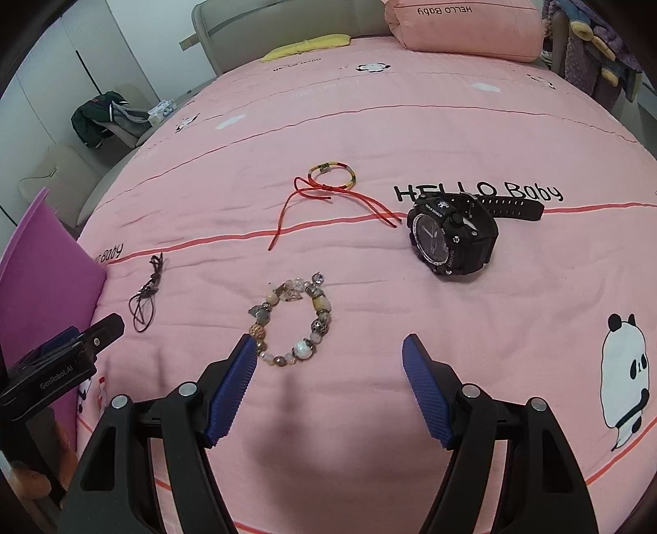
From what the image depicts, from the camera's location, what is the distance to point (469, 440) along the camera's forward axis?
52mm

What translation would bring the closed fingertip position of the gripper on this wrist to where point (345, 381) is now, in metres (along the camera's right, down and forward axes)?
(0.008, 0.024, 0.012)

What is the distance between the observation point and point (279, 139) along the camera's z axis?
33.1 cm

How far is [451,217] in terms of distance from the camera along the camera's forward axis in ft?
0.460

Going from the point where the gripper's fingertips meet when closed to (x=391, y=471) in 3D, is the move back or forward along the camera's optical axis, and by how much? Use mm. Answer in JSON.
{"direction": "back", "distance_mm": 23}

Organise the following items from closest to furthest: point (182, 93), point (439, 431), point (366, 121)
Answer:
point (439, 431), point (366, 121), point (182, 93)

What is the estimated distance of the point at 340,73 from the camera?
19.54 inches

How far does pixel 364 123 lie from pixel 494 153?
0.182 meters

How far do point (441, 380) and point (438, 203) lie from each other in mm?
112

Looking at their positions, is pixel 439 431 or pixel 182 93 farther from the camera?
pixel 182 93

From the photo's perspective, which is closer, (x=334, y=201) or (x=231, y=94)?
(x=334, y=201)

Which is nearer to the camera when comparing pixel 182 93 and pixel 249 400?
pixel 249 400

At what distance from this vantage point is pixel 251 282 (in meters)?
0.202

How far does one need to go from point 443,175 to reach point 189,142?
1.832ft

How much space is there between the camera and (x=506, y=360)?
12.4 centimetres

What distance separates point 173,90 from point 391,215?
2222 mm

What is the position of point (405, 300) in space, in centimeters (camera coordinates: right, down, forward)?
(5.0, 1.3, 16.4)

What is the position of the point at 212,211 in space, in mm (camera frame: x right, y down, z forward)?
(-140, -82, 270)

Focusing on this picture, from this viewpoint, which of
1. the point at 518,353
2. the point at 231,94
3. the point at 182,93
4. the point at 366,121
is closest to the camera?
the point at 518,353

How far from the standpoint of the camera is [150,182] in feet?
1.323

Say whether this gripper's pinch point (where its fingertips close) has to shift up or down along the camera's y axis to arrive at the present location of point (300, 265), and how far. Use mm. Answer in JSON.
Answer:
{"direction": "up", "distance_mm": 48}

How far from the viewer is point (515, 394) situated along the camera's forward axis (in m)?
0.111

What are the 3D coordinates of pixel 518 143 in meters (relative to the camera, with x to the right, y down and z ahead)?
(0.255, -0.185, 0.230)

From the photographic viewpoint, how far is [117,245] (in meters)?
0.310

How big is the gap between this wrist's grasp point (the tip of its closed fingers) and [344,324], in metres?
0.036

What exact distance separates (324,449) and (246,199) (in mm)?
256

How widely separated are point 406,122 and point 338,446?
0.368 metres
